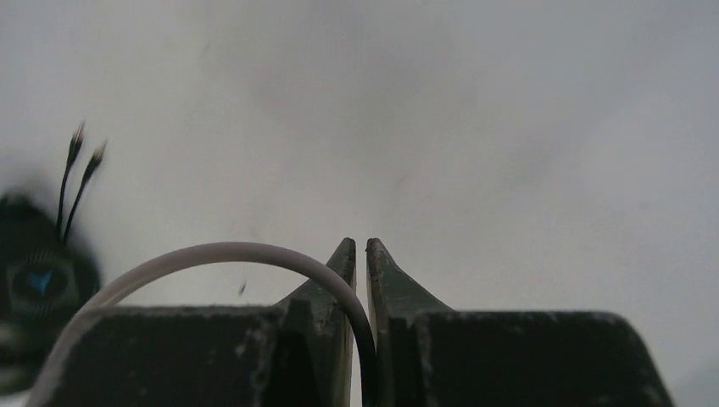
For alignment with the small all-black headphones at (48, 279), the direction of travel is left.
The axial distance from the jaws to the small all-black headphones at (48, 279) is 0.069 m.
